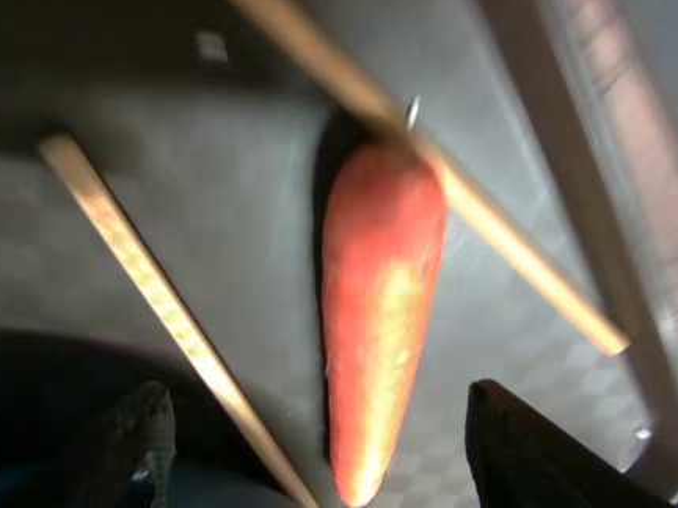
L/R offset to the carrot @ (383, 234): right 1.6 cm
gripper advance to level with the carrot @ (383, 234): 3.9 cm
